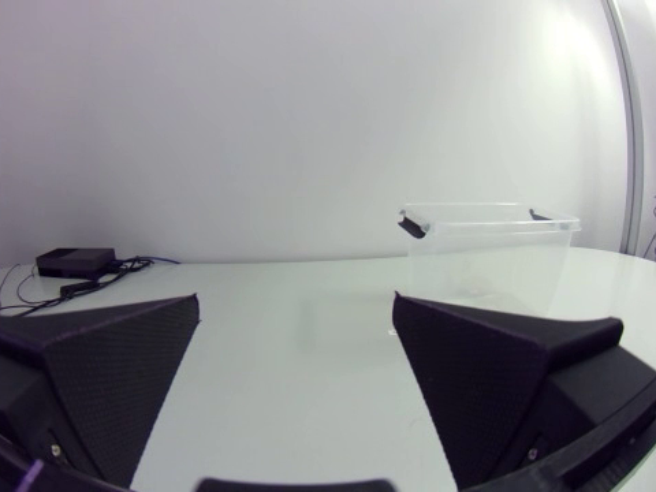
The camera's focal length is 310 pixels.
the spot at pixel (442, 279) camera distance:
39.3 cm.
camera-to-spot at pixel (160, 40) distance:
60.4 cm.
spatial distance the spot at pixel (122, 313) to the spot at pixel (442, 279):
38.9 cm.
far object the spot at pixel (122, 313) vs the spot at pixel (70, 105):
The spot at pixel (70, 105).
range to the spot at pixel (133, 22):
57.0 cm.
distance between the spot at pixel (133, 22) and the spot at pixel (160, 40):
12.7 cm.
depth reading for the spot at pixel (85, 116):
63.1 cm.
